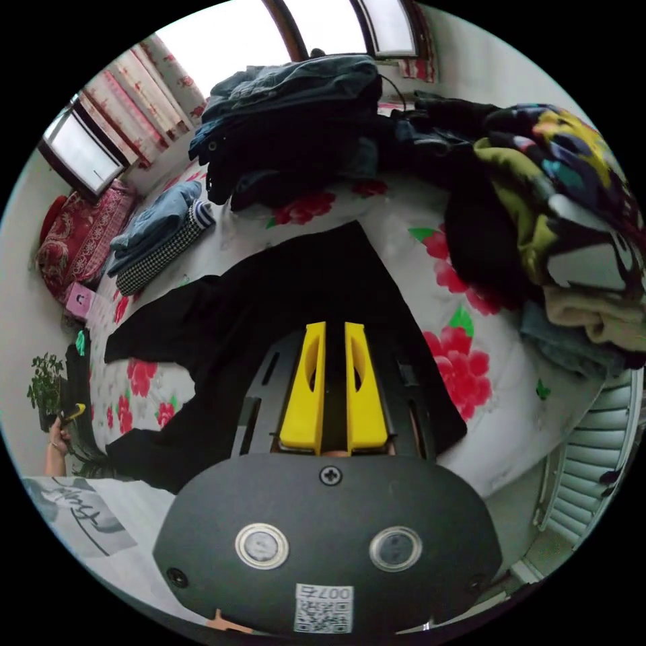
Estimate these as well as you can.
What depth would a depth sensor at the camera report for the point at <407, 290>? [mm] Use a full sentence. Looking through the camera, the point at <407, 290> is about 289 mm away.
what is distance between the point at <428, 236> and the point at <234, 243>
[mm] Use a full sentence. In the real scene, the point at <428, 236> and the point at <234, 243> are separated by 439 mm, point to point.
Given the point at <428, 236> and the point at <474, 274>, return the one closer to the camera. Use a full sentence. Measured from the camera, the closer of the point at <428, 236> and the point at <474, 274> is the point at <474, 274>.
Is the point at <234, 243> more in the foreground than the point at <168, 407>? no
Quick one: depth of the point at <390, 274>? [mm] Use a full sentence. The point at <390, 274> lies at roughly 303 mm from the camera.
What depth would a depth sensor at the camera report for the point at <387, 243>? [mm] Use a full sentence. Judging by eye, the point at <387, 243> is 323 mm from the camera.
